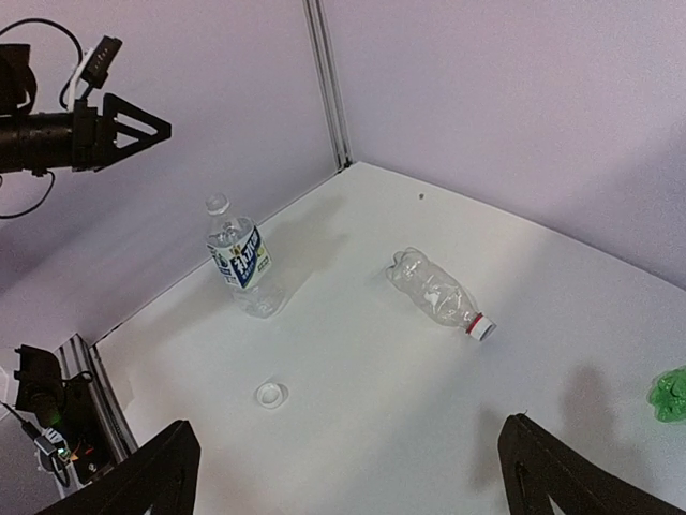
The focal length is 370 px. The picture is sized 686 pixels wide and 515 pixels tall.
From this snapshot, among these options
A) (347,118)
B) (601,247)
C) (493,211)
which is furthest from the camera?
(347,118)

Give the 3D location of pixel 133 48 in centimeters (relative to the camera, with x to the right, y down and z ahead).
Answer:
(-34.4, -33.8, 46.1)

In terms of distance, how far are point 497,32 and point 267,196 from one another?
1.883 ft

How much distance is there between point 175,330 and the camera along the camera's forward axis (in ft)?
1.793

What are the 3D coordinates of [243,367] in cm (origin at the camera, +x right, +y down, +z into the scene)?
(-13.9, 15.3, 47.6)

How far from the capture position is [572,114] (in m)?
0.443

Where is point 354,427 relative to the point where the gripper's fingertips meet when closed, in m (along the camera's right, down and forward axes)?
(0.010, 0.144, 0.296)

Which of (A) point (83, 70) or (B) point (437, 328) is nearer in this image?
(A) point (83, 70)

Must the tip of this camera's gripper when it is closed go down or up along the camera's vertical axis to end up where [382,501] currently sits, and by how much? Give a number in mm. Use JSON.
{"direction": "down", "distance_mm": 201}

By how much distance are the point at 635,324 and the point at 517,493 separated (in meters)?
0.487

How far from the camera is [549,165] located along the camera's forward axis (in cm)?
52.3

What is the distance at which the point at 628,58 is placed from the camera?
331 mm

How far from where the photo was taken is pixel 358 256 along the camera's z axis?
606 millimetres

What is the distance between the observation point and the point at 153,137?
31.6 cm

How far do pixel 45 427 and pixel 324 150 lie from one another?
2.615 feet

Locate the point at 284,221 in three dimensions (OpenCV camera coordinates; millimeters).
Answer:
(-120, -69, 721)

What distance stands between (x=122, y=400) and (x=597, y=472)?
0.583m

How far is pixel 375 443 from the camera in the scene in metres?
0.370

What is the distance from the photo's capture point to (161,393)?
0.458 meters

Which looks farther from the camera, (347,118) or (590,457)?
(347,118)

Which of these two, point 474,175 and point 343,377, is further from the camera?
point 474,175

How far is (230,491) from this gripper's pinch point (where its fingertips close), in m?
0.356

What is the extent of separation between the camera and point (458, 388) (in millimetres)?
401

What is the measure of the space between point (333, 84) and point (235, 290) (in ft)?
1.735

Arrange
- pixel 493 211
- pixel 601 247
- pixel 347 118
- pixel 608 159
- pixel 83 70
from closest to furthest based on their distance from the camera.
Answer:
pixel 83 70
pixel 608 159
pixel 601 247
pixel 493 211
pixel 347 118

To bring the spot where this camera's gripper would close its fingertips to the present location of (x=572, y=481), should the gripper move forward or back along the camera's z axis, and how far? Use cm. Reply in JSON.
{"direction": "back", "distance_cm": 3.8}

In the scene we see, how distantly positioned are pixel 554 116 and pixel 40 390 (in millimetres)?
809
